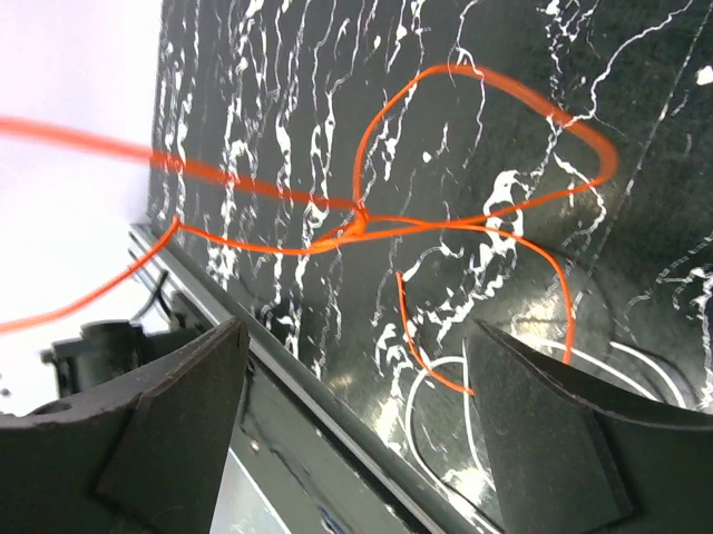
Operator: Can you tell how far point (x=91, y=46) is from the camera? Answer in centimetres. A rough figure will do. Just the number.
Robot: 57
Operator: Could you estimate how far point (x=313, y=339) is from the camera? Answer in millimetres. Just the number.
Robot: 364
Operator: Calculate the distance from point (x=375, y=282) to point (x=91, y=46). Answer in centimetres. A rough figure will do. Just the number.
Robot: 54
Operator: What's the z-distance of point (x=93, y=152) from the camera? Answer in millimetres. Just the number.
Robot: 621
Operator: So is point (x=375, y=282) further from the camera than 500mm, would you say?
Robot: Nope
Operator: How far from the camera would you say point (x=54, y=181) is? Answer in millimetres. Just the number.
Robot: 606
